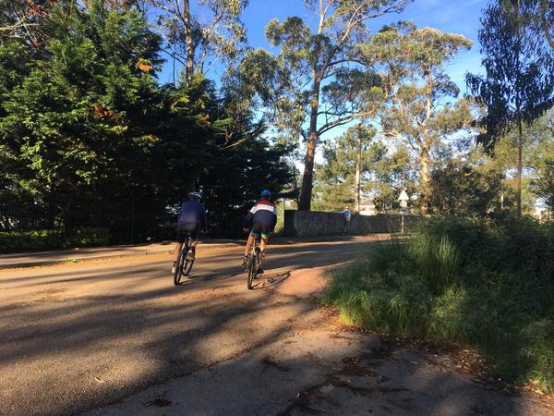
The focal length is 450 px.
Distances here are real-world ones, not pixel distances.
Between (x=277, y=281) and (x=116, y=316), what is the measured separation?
3.61 m

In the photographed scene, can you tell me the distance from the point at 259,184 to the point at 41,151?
42.4 feet

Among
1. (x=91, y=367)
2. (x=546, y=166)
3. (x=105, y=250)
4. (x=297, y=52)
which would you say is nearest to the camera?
(x=91, y=367)

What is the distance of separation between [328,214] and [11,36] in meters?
22.0

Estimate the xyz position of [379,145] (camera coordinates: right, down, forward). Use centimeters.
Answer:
(1548, -937, 6731)

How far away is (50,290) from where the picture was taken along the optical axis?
7934 mm

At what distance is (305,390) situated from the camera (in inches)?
156

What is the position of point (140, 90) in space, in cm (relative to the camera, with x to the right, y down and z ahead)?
(-489, -423, 1606)

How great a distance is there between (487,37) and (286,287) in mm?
13282

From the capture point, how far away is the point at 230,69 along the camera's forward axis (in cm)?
2300

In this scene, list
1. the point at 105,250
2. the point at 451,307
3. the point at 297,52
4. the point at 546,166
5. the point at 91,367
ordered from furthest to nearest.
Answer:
1. the point at 546,166
2. the point at 297,52
3. the point at 105,250
4. the point at 451,307
5. the point at 91,367

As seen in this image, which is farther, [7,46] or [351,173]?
[351,173]

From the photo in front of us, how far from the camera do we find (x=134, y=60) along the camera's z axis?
691 inches

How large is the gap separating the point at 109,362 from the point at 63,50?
14.0 metres

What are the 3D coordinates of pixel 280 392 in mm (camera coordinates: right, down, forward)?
(28, 1618, 3932)

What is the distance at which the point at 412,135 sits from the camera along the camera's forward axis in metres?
42.9

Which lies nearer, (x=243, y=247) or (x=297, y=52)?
(x=243, y=247)

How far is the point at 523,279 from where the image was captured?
5.96 meters

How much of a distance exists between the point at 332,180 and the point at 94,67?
6033 cm

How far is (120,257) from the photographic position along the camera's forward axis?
1457 cm

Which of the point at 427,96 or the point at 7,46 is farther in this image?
the point at 427,96

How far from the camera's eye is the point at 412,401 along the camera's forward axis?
3873 mm

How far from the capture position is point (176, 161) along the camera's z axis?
57.9 feet
